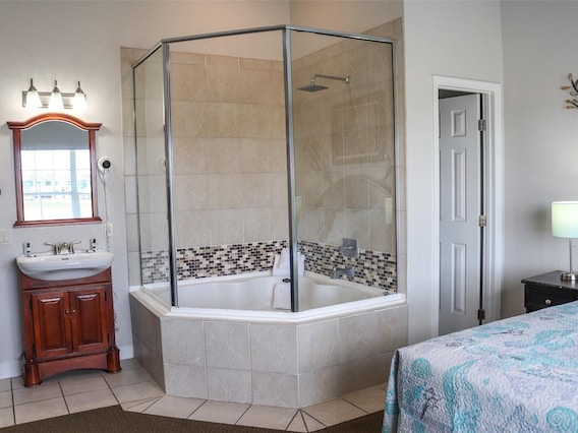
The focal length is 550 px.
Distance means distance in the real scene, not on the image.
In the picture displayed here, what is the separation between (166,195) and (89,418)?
1.42 metres

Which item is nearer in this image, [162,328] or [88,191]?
[162,328]

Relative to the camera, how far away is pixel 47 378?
149 inches

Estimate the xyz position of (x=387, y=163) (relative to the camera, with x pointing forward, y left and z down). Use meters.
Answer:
(3.63, -0.65, -0.35)

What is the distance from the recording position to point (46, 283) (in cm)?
367

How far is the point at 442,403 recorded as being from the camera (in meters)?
1.88

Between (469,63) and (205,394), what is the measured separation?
2.85 m

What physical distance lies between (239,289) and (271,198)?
717 mm

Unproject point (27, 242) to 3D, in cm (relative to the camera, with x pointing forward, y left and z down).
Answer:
(386, 183, 18)

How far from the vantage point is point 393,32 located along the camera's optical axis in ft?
11.8

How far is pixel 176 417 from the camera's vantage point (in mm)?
3118

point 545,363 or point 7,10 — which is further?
point 7,10

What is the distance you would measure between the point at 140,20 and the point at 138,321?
7.32 ft

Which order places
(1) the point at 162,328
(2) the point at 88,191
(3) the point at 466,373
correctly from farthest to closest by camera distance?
(2) the point at 88,191 > (1) the point at 162,328 > (3) the point at 466,373

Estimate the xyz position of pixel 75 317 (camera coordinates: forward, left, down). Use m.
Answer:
(3.75, 1.45, 0.69)

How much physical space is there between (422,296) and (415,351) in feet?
5.49

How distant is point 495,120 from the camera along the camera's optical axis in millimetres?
3997

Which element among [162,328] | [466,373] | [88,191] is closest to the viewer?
[466,373]

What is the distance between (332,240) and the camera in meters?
3.60

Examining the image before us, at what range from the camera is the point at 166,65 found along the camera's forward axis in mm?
3608

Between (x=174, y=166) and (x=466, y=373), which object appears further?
(x=174, y=166)

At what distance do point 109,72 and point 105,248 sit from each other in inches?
51.1

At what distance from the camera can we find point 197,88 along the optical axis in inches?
160
